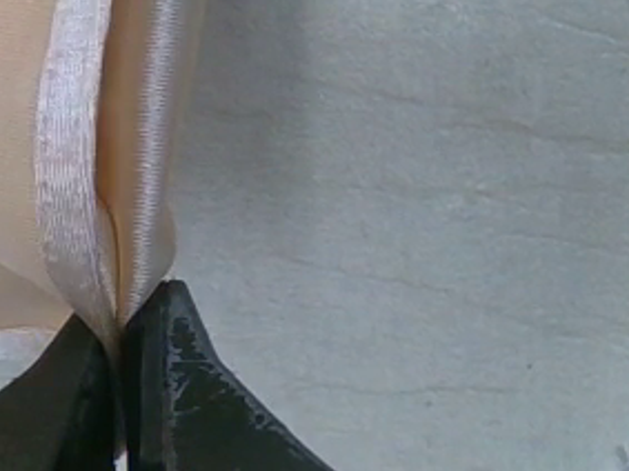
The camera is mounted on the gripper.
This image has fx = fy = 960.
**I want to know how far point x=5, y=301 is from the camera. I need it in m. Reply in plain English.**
In this image, the depth of point x=5, y=301 is roughly 0.192 metres.

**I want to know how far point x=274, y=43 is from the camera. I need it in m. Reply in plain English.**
In this image, the depth of point x=274, y=43 is roughly 0.197 metres.

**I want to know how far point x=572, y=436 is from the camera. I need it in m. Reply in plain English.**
In this image, the depth of point x=572, y=436 is roughly 0.249 metres.

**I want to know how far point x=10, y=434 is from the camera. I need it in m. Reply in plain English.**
In this image, the depth of point x=10, y=434 is roughly 0.089 metres.

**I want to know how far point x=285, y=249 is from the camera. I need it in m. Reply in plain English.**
In this image, the depth of point x=285, y=249 is roughly 0.214 metres.

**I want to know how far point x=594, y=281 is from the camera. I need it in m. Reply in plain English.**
In this image, the depth of point x=594, y=281 is roughly 0.235 metres.

